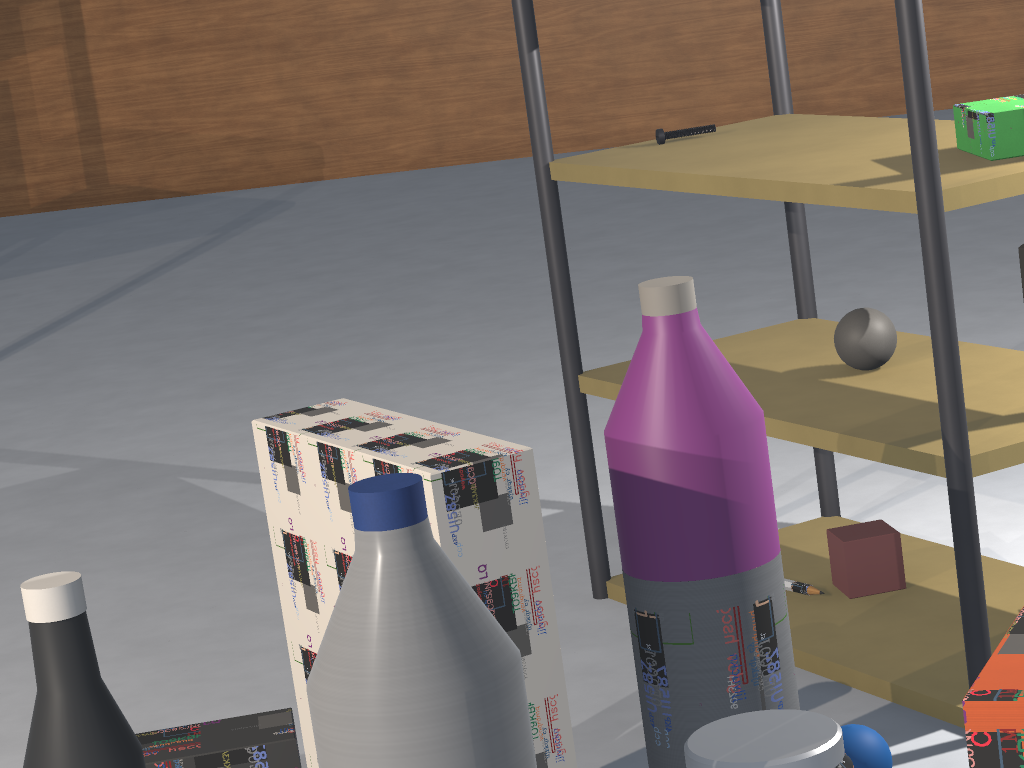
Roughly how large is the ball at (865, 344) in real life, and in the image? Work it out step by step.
True span ≈ 4.2 cm
Edges: (865, 308), (865, 370)
Span in pixels = 370 − 308 = 62 px
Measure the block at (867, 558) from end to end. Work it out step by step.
True span ≈ 5.2 cm
Edges: (830, 565), (901, 552)
Span in pixels = √((901 − 830)² + (565 − 552)²) = 72 px
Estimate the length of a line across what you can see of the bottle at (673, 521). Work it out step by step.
True span ≈ 8.6 cm
Edges: (617, 529), (774, 509)
Span in pixels = √((774 − 617)² + (529 − 509)²) = 158 px
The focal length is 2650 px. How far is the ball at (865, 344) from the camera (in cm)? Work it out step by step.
Depth = focal length × true span / span in pixels = 2650 × 4.2 / 62 = 179.5 cm
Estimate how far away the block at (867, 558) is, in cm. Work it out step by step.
Depth = focal length × true span / span in pixels = 2650 × 5.2 / 72 = 191.4 cm
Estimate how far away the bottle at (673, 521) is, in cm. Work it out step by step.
Depth = focal length × true span / span in pixels = 2650 × 8.6 / 158 = 144.2 cm
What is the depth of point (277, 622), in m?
2.025
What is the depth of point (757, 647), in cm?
143.6
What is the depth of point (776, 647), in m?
1.445
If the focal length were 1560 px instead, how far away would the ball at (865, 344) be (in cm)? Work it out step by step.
Depth = focal length × true span / span in pixels = 1560 × 4.2 / 62 = 105.7 cm
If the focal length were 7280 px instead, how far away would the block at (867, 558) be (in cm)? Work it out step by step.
Depth = focal length × true span / span in pixels = 7280 × 5.2 / 72 = 525.8 cm
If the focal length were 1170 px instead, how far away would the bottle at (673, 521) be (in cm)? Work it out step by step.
Depth = focal length × true span / span in pixels = 1170 × 8.6 / 158 = 63.7 cm
